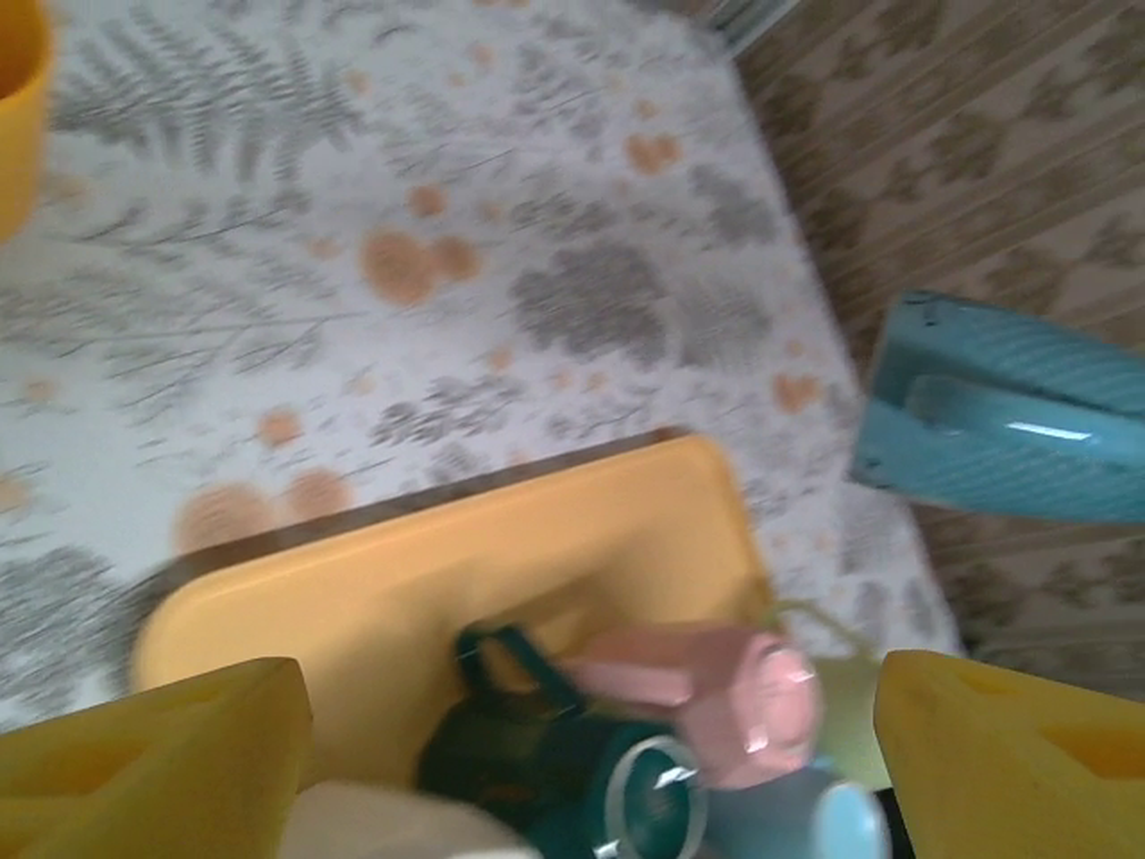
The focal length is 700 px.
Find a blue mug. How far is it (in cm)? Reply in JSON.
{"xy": [1002, 412], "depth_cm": 21.4}
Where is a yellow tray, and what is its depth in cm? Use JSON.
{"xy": [448, 573], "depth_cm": 35.1}
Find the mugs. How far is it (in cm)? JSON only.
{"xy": [698, 689], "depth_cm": 31.2}
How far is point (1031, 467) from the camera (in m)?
0.228
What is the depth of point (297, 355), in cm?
34.0
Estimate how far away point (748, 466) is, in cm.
54.6
